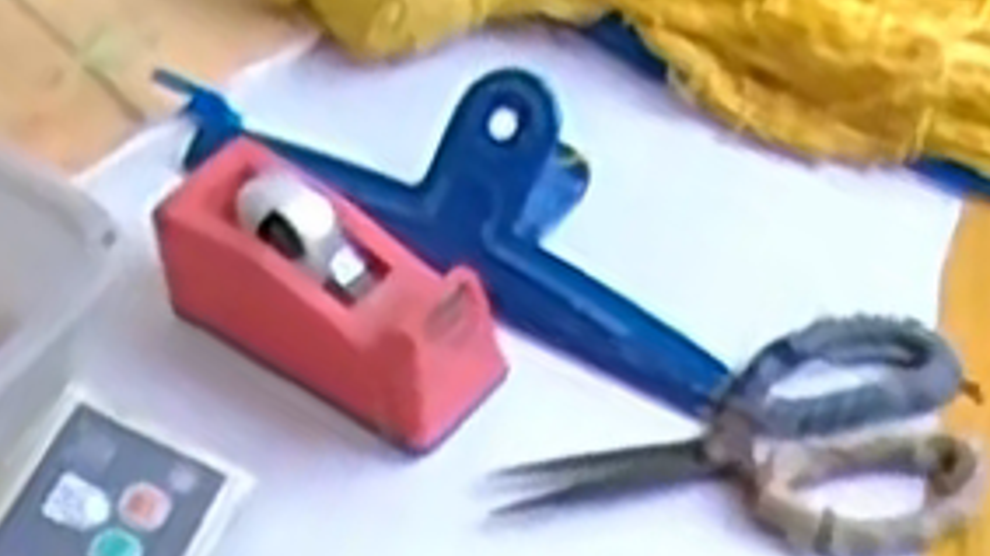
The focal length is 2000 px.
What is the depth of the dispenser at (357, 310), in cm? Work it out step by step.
Endpoints: (163, 197), (491, 393)
True span ~ 16.5 cm
Span in pixels = sqrt((491 - 163)**2 + (393 - 197)**2) = 382 px
Depth = focal length * true span / span in pixels = 2000 * 16.5 / 382 = 86.4 cm
